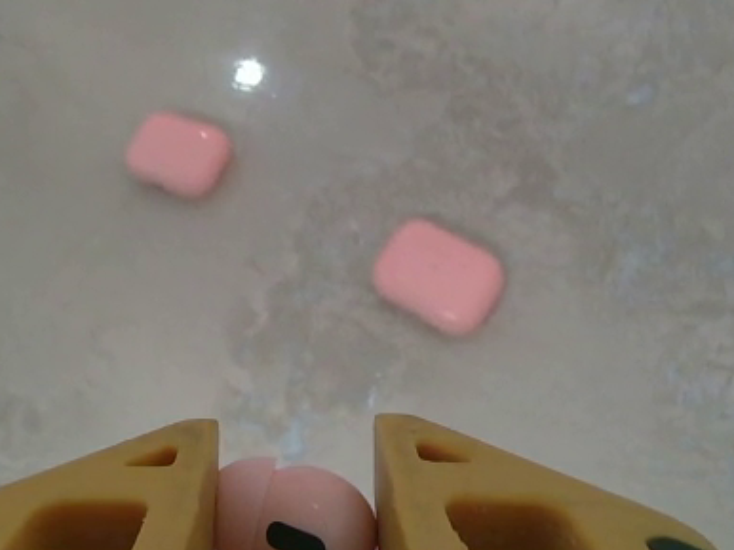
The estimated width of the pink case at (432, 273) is 6.0cm.
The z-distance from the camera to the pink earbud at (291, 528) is 8.5cm.
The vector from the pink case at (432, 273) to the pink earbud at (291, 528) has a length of 28.5cm.
